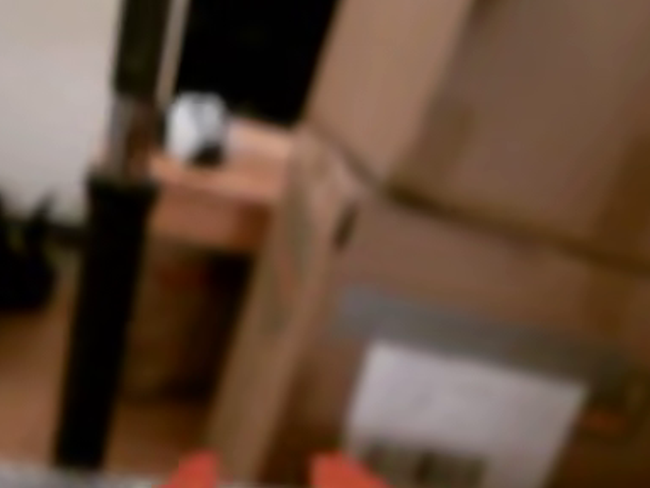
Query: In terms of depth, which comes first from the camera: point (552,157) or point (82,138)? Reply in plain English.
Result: I'd say point (552,157).
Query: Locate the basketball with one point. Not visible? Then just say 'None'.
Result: None
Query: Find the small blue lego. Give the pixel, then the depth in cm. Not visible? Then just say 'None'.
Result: None
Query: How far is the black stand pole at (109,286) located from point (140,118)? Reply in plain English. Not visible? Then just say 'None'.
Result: Roughly 9.3 cm.
